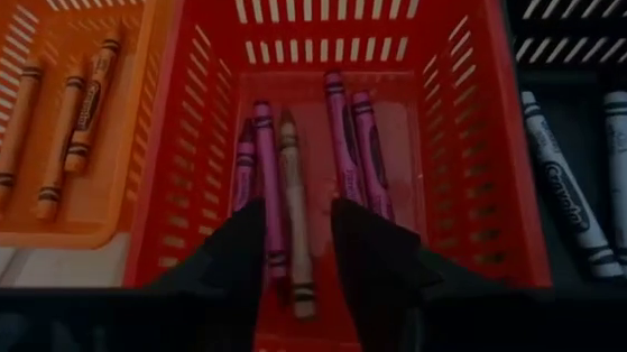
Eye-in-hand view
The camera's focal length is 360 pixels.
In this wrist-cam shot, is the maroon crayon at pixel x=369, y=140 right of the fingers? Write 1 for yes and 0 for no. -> 1
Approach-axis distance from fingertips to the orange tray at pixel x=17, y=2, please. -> Roughly 117 mm.
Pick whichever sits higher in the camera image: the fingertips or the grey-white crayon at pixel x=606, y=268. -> The fingertips.
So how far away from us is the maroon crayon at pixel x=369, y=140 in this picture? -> Roughly 159 mm.
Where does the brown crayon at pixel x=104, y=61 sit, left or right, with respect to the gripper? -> Left.
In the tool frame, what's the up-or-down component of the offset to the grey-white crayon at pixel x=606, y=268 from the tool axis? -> Down: 30 mm.
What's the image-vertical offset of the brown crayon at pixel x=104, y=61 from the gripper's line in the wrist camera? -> Up: 36 mm.
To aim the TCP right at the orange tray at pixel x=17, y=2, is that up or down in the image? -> Up.
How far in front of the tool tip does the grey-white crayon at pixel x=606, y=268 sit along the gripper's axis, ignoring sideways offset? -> Roughly 14 mm.
